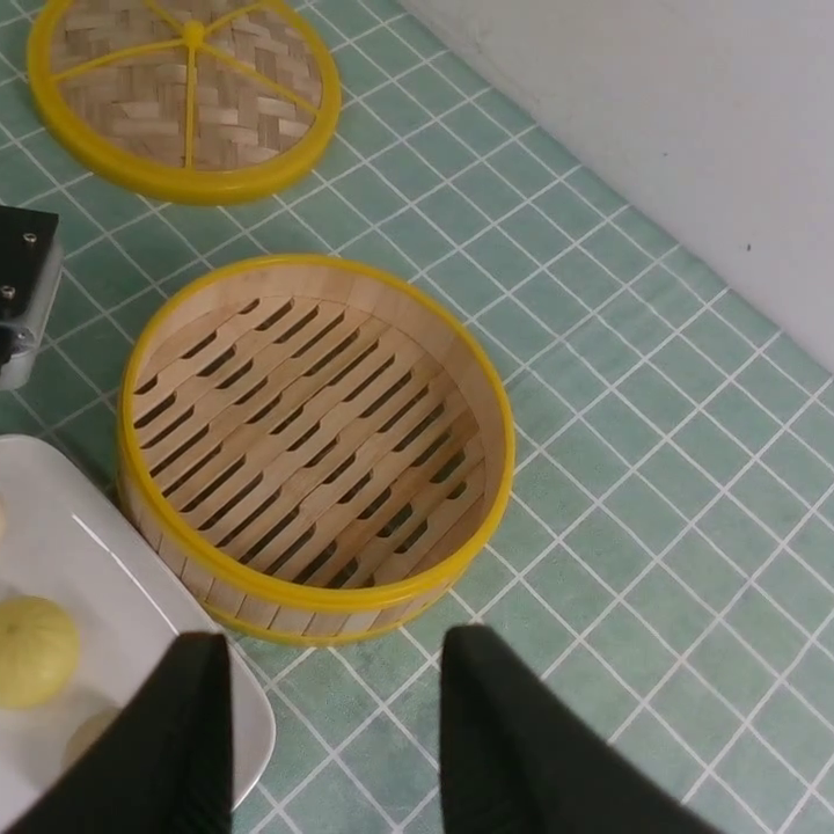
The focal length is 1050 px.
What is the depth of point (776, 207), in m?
0.722
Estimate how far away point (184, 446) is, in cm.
59.7
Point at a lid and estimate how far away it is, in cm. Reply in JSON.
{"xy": [184, 85], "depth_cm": 73.0}
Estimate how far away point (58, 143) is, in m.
0.726
